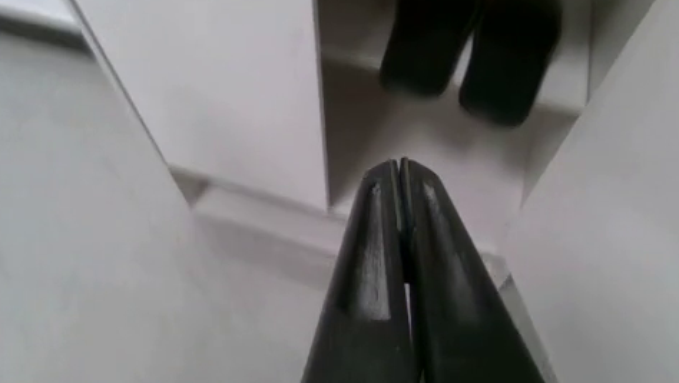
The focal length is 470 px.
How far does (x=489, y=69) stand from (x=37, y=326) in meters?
0.808

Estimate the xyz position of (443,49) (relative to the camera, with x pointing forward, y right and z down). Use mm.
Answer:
(545, 122, -167)

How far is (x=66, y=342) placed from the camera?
777 mm

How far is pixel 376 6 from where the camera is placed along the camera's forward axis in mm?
613

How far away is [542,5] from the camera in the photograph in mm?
508

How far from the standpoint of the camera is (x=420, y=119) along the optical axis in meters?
0.772

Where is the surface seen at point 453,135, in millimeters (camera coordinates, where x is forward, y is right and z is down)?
(749, 185, -91)

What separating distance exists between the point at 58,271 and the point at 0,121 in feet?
1.454

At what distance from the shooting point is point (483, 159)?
0.698 metres

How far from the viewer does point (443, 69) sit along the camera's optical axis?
21.33 inches

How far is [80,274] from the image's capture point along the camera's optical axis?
84.7cm

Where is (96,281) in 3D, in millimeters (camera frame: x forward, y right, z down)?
(835, -423, 158)

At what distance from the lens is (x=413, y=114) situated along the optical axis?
771 millimetres

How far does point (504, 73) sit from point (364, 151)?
29.2cm

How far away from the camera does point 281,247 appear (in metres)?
0.836

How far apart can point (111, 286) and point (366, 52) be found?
1.969 feet
